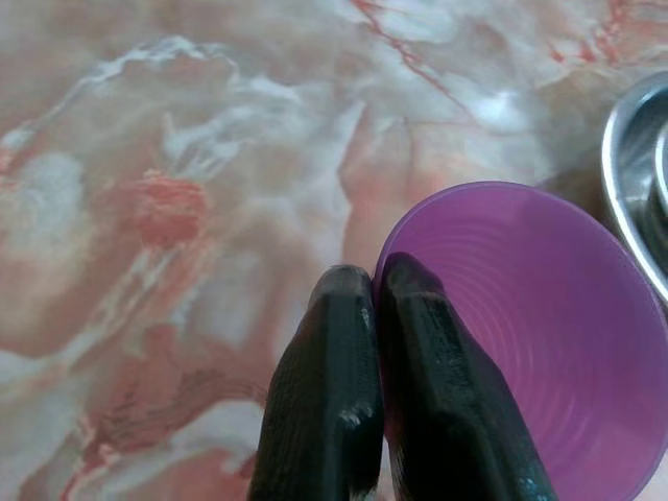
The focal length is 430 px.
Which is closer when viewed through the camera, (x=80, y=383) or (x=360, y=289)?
(x=360, y=289)

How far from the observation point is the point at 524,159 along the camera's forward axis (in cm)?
23.0

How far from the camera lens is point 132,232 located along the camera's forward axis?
0.19 meters

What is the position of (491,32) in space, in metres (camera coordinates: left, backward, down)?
(-0.100, -0.276, -0.141)

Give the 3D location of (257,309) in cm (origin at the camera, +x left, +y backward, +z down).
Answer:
(3.4, -17.6, 2.6)

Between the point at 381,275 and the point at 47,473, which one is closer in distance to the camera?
the point at 381,275

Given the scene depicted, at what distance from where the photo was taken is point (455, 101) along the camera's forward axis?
0.799 feet

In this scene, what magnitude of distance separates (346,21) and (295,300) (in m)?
0.19

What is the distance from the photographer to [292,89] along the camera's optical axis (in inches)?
9.26

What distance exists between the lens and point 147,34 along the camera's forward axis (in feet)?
0.80

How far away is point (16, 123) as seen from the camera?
0.681ft

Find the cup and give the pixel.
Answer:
[543,344]

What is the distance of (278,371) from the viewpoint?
68mm

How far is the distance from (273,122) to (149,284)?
0.10 m

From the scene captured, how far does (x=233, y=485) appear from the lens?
0.483ft

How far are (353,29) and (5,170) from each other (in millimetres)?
204

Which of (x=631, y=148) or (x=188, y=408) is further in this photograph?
(x=631, y=148)

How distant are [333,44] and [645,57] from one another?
207mm
